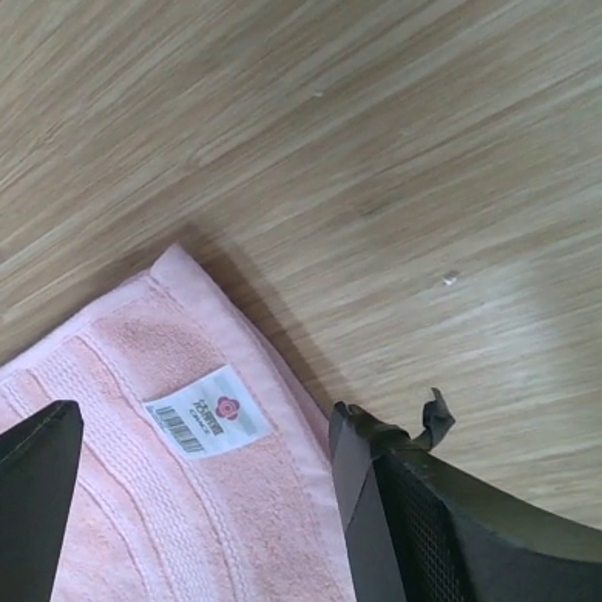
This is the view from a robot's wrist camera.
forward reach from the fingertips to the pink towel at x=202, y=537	0.026 m.
